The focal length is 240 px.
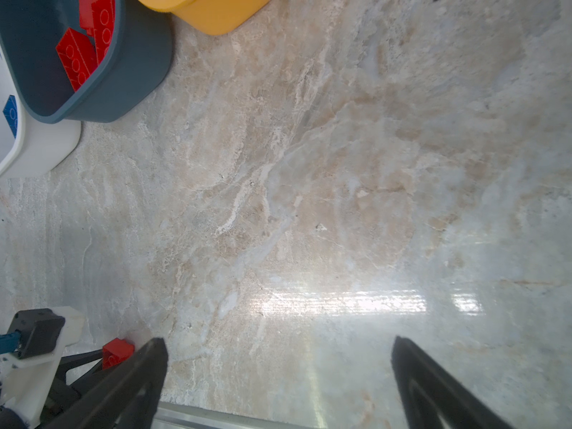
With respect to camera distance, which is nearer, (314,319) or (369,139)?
(369,139)

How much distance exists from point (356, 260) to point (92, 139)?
13.41 inches

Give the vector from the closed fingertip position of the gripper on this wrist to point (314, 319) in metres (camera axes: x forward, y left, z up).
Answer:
(0.126, -0.029, -0.039)

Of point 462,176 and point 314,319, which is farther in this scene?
point 314,319

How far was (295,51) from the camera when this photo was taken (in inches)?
7.77

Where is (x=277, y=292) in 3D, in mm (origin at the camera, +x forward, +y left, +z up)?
(231, 9, -70)

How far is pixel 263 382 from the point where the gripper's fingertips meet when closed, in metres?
0.193

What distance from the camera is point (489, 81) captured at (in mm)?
157

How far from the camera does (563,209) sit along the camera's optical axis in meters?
0.152

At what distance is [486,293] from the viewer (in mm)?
172

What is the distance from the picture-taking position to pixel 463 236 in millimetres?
172

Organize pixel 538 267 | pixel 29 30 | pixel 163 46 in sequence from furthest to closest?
pixel 29 30 → pixel 163 46 → pixel 538 267

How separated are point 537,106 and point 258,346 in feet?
0.918

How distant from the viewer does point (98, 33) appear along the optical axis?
0.784ft

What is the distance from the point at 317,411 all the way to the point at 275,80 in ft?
0.946

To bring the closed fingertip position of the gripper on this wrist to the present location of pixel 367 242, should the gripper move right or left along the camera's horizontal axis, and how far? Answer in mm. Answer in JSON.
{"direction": "right", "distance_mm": 69}

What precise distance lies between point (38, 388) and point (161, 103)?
281 millimetres

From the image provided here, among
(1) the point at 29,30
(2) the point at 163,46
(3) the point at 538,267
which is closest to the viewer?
(3) the point at 538,267

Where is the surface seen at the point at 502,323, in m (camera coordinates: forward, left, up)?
(0.170, -0.150, -0.071)

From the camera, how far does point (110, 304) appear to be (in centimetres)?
32.5

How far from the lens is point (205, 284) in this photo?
0.857 ft

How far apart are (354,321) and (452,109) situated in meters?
0.167

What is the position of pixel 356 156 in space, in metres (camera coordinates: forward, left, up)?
(0.191, -0.055, 0.043)

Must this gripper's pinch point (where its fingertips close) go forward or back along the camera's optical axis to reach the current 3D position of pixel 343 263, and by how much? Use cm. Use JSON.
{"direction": "forward", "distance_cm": 11.0}

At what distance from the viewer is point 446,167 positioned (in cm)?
17.1

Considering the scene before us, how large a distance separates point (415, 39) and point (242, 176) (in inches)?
6.50
